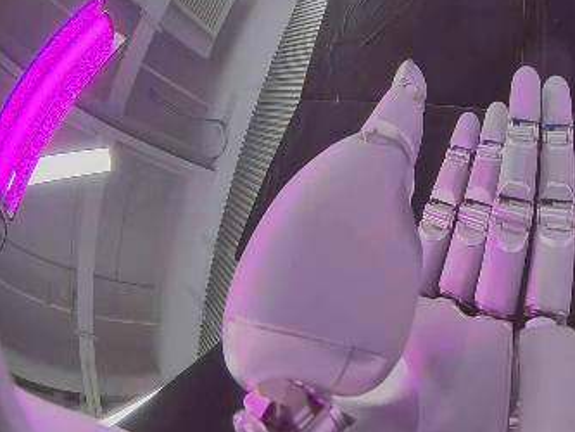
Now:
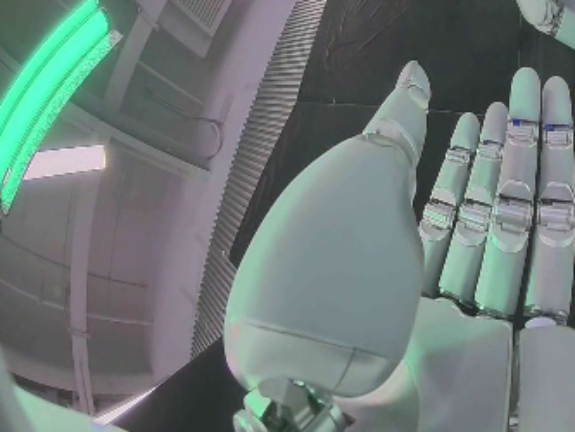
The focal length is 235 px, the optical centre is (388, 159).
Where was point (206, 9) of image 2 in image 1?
[208, 10]
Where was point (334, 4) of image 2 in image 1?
[335, 1]
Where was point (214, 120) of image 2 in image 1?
[219, 120]
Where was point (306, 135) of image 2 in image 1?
[310, 133]
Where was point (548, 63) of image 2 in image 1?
[549, 61]
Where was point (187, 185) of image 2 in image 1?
[192, 186]
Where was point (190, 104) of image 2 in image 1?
[194, 105]
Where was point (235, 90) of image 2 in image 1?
[239, 90]
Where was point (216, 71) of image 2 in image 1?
[220, 72]
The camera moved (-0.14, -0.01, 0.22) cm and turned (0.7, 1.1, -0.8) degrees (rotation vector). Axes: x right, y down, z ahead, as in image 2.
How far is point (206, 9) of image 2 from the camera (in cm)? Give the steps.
Match in image 1: (208, 10)
Lens distortion: too large to triangulate
Depth: about 158.5 cm
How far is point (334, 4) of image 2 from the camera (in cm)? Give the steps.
Match in image 1: (335, 1)
Lens distortion: too large to triangulate
Depth: about 131.3 cm
